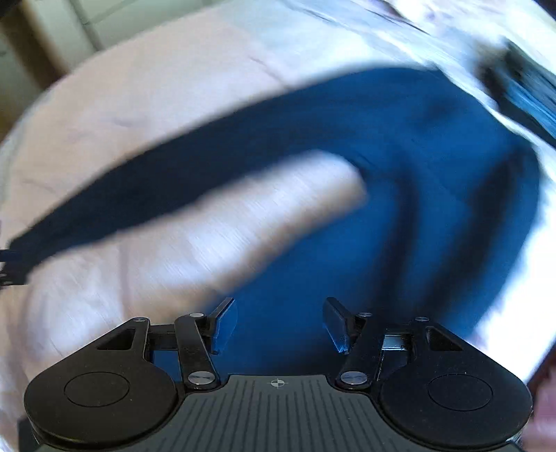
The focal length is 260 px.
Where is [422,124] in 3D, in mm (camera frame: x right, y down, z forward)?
(203, -151, 275)

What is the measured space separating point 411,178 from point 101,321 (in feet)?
1.25

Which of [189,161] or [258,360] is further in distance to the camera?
[189,161]

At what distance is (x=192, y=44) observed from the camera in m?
0.54

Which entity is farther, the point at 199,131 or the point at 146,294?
the point at 199,131

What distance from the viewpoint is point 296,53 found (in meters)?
0.42

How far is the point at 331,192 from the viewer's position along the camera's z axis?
0.847 ft

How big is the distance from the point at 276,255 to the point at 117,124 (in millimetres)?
423

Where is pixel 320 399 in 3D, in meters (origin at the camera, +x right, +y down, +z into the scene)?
(0.011, 0.037, 0.049)

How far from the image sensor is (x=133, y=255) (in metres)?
0.26

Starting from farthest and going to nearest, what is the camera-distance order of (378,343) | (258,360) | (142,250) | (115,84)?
(115,84), (142,250), (258,360), (378,343)

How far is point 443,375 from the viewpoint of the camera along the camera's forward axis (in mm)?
49

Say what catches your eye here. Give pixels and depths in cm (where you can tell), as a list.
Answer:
- trousers (399, 194): 24.0 cm
- wall (31, 31)

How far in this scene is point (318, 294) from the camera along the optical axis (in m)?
0.22

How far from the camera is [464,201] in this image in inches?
8.71

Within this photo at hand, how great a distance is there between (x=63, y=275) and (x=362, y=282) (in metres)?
0.38

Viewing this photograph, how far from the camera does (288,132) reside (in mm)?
305

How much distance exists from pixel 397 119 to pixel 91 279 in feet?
1.47
